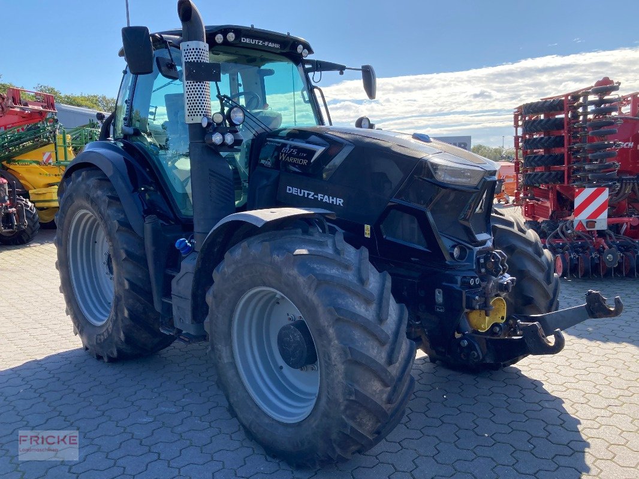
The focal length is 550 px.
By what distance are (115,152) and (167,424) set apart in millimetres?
2235

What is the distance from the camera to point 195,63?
338 centimetres

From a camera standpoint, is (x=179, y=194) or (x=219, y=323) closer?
(x=219, y=323)

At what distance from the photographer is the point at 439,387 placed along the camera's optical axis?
4.09 m

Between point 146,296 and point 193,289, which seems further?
point 146,296

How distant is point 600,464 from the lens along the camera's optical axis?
299cm

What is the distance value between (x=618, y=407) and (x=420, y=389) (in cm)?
131

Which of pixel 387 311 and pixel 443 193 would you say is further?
pixel 443 193

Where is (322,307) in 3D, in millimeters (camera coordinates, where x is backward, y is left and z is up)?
(-2686, -16, -333)

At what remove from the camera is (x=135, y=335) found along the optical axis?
170 inches

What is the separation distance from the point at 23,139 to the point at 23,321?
805 cm

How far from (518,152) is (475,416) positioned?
7.27 m

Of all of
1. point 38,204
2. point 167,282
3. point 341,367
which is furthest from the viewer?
point 38,204

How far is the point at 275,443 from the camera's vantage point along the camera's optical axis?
9.94ft

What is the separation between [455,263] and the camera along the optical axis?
335cm

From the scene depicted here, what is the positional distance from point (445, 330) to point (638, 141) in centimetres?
661

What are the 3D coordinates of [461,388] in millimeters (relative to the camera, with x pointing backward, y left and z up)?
(-4062, -1053, -1106)

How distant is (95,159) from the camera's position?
4.51 m

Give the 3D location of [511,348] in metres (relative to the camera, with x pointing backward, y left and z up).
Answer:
(-3.70, -1.29, -0.74)

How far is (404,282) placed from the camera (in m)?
3.48

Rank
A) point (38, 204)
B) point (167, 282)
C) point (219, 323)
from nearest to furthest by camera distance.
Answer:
point (219, 323)
point (167, 282)
point (38, 204)

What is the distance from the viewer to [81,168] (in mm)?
4859

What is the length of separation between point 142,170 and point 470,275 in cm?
269
